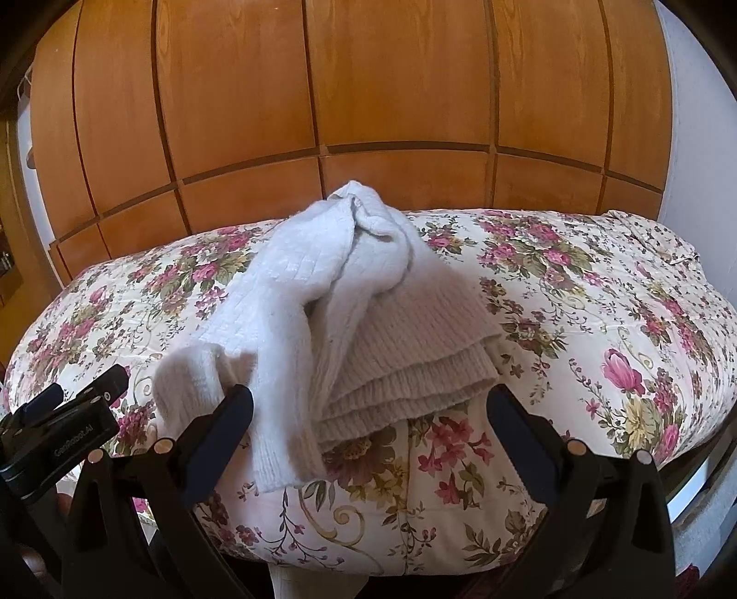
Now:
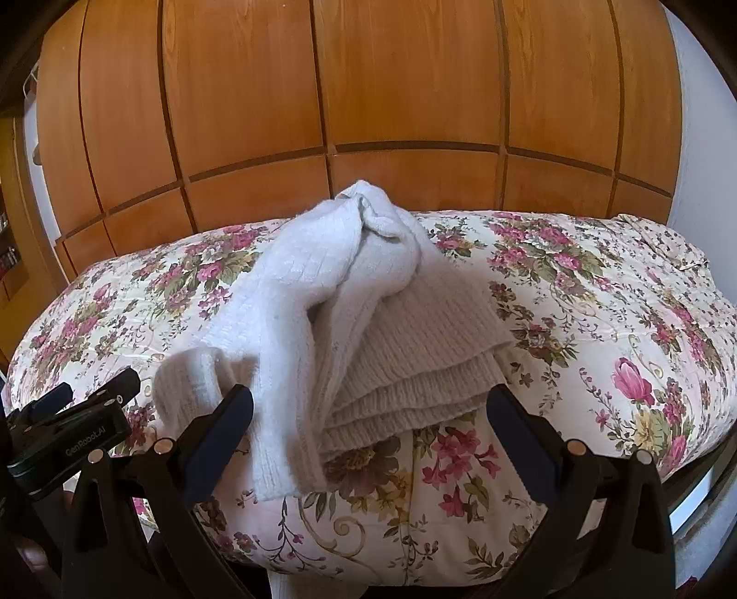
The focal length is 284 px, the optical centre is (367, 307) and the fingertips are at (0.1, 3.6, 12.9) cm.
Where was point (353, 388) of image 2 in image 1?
[349, 380]
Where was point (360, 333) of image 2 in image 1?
[354, 327]
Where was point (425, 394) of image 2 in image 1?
[419, 385]
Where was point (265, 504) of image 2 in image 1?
[266, 496]
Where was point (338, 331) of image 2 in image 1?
[333, 326]
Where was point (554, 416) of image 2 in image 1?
[545, 405]
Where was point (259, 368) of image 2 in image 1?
[257, 364]
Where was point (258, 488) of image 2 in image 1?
[259, 480]
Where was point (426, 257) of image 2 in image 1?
[417, 255]
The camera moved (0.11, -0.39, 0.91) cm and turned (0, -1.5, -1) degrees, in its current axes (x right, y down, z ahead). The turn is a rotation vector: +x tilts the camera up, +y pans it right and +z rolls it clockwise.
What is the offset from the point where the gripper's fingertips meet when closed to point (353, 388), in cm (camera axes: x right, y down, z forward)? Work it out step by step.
Match in image 1: (349, 380)
Lens distortion: small
Corrected for the turn = (349, 380) rotated by (0, 1.5, 1) degrees = (355, 380)
Shift in y = 380 - 388 = -8 px, too small to triangulate
Depth by eye ~ 20.0 cm
Right of the camera ~ -1.0 cm
Down from the camera ~ 5.9 cm
Offset = (right, down, depth) - fingertips = (-1.0, 5.9, 20.0) - (0.1, 3.6, 12.9) = (-1.1, 2.3, 7.1) cm
Would the fingertips close on that exact spot? no
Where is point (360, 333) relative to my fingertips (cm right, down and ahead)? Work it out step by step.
Match in image 1: (354, 327)
Lens distortion: small
Corrected for the turn = (354, 327) rotated by (0, 1.5, 1) degrees = (361, 327)
Shift in y = 327 - 333 = -6 px, too small to triangulate
Depth by eye ~ 23.2 cm
Right of the camera = (x - centre x) * depth / focal length = (360 - 367) * 23.2 / 284 = -0.6 cm
Down from the camera = (y - centre y) * depth / focal length = (333 - 307) * 23.2 / 284 = 2.1 cm
Offset = (right, down, depth) - fingertips = (-0.6, 2.1, 23.2) - (0.1, 3.6, 12.9) = (-0.7, -1.5, 10.3) cm
Would the fingertips close on that exact spot? no
